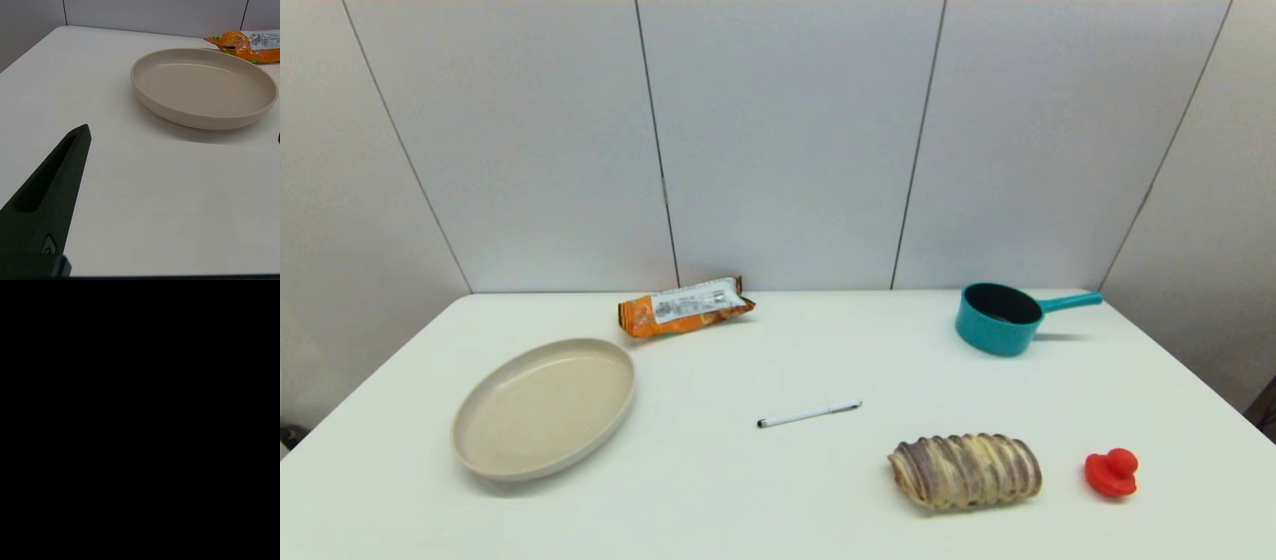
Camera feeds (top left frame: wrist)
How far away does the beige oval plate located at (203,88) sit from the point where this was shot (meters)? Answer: 0.379 m.
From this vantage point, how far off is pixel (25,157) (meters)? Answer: 0.272 m.
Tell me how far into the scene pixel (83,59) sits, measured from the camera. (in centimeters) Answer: 45.7 cm.
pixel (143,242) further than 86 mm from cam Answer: Yep.
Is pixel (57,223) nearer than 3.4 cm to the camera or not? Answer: Nope.
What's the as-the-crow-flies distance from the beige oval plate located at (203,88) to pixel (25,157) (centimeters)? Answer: 26.0 cm.
